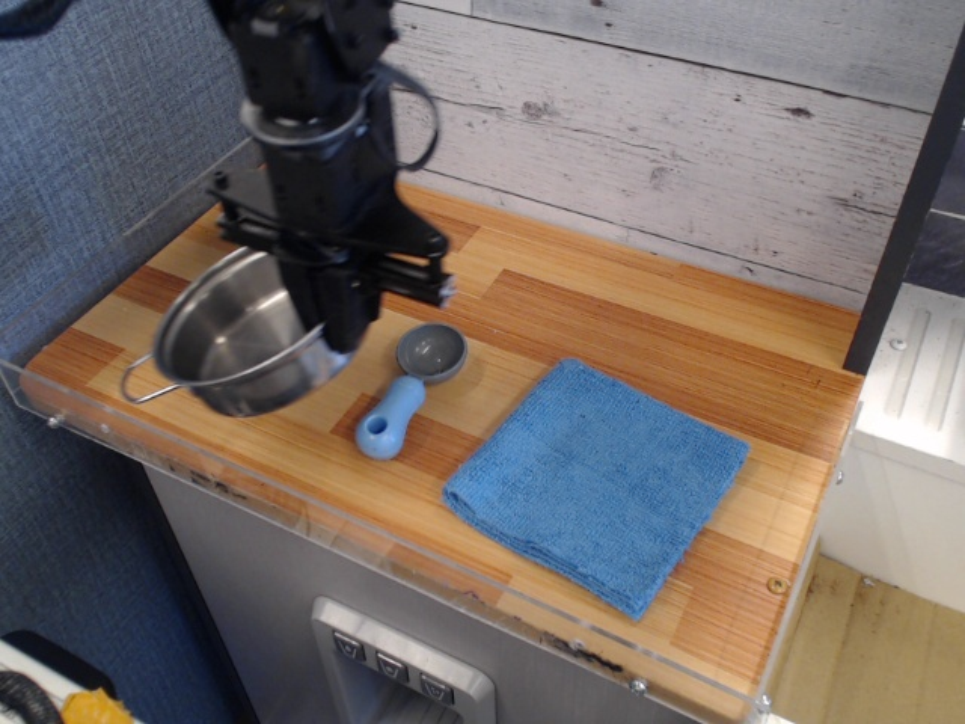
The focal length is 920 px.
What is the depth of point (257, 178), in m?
0.351
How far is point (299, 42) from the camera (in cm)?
27.5
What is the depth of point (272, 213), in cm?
33.7
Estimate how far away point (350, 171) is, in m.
0.321
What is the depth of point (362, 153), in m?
0.325
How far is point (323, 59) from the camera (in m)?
0.283
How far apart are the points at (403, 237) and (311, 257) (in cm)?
4.7
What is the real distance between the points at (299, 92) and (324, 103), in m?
0.008
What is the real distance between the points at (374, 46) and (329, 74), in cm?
1.9
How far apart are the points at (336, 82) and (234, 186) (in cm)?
7.5
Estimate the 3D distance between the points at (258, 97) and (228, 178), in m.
0.062
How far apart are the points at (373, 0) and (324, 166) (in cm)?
5.5
